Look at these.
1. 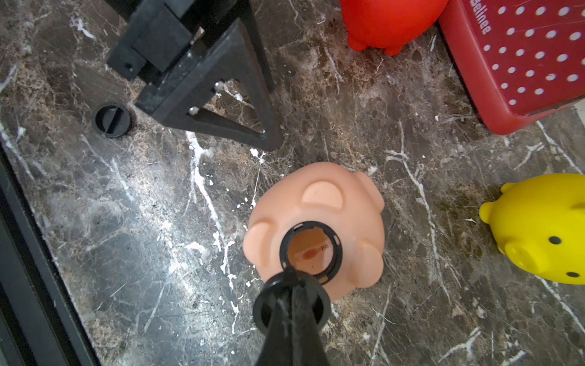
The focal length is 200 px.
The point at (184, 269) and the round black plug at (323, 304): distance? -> 18.1 cm or so.
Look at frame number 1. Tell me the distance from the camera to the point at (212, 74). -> About 10.2 cm from the camera.
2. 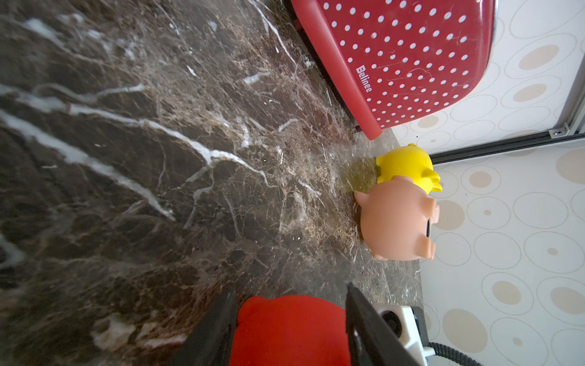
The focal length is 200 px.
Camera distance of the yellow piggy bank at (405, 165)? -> 41.8 cm or so.
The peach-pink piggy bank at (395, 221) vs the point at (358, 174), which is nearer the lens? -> The peach-pink piggy bank at (395, 221) sits closer.
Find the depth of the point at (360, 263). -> Maybe 32.6 cm.
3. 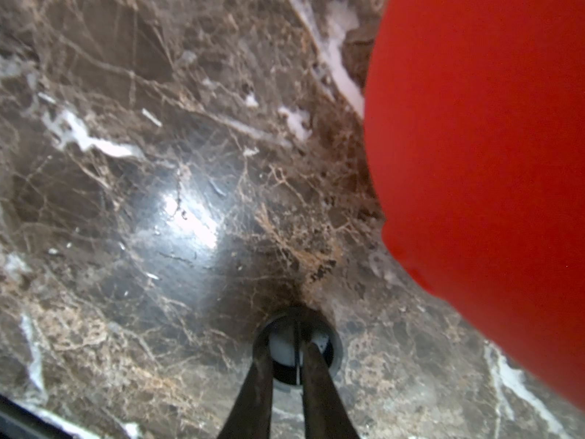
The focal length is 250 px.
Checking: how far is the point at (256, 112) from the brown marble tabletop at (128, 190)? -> It comes to 5.3 cm.
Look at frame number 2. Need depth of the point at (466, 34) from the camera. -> About 23.6 cm.
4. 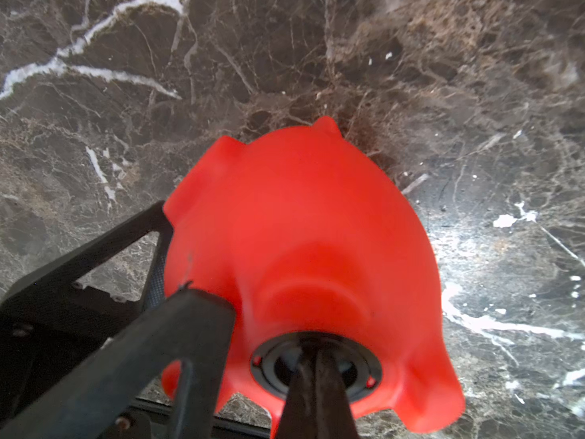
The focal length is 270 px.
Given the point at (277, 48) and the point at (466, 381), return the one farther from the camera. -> The point at (466, 381) is further.
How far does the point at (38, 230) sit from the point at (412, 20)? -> Approximately 33.1 cm.
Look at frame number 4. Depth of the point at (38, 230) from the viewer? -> About 26.2 cm from the camera.
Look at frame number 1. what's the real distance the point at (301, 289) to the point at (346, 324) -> Around 19.3 cm.
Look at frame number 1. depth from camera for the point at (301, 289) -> That's 8.9 cm.
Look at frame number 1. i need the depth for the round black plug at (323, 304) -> It's roughly 9.0 cm from the lens.
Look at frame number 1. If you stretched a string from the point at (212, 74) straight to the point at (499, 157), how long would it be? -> Roughly 38.9 cm in a straight line.
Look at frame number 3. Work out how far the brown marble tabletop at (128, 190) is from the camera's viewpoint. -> The camera is 8.7 cm from the brown marble tabletop at (128, 190).
